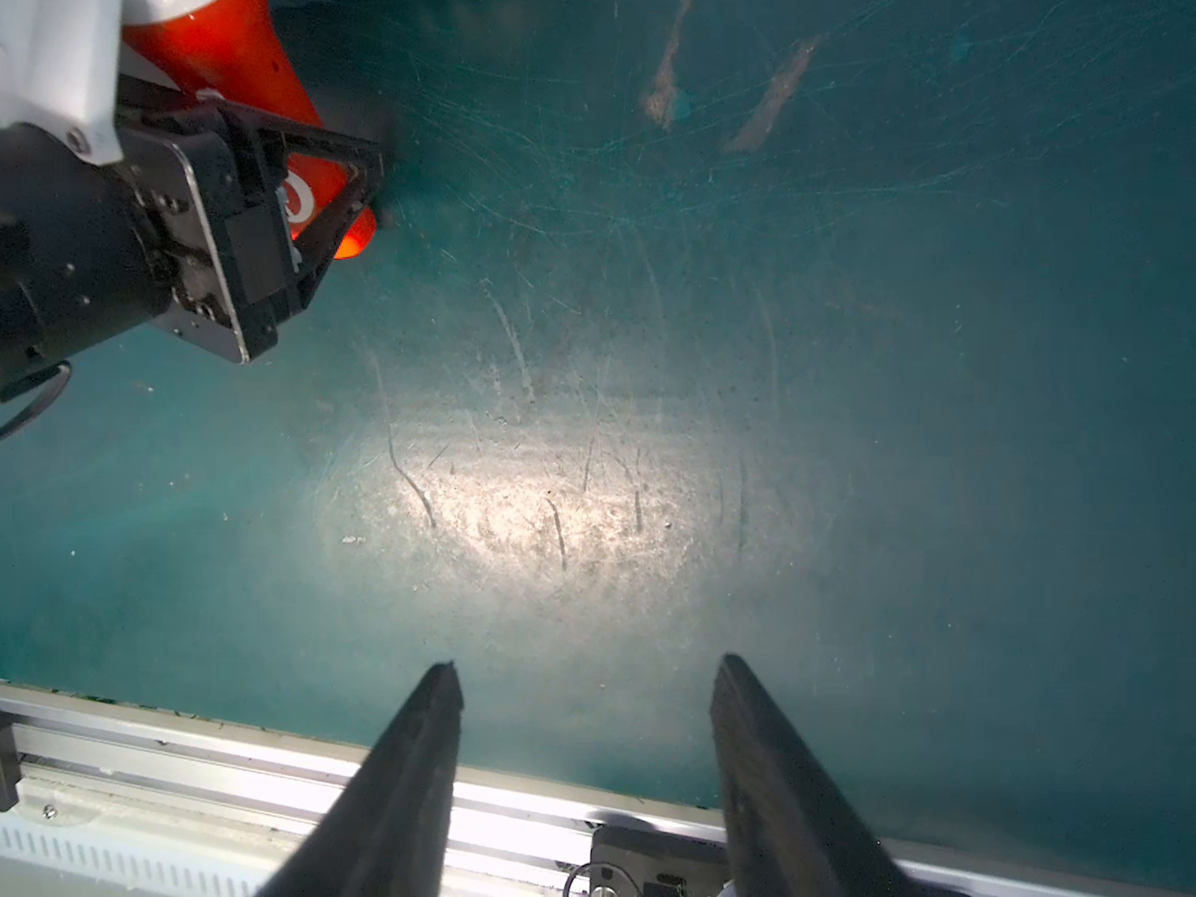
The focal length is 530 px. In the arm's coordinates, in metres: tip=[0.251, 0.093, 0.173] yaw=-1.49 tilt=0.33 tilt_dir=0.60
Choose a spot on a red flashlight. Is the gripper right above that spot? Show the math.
Red flashlight: pixel (225, 39)
Spot straight below the gripper: (639, 453)
Error right in the image ≈ -0.122 m
Error up in the image ≈ 0.138 m
Image right, in the arm's axes = (cos(yaw), sin(yaw)) = (cos(-1.49), sin(-1.49)) = (0.081, -0.997)
Image up, in the arm's axes = (-sin(yaw), cos(yaw)) = (0.997, 0.081)
Move = error right × image right + error up × image up = -0.122 × (0.081, -0.997) + 0.138 × (0.997, 0.081) = (0.128, 0.133) m
Target = tip + move = (0.251, 0.093) + (0.128, 0.133) = (0.379, 0.226) m
Distance to move = √(0.128² + 0.133²) = 0.185 m
Lined up (within 0.02 m)? 0.185 ≥ 0.02, so no
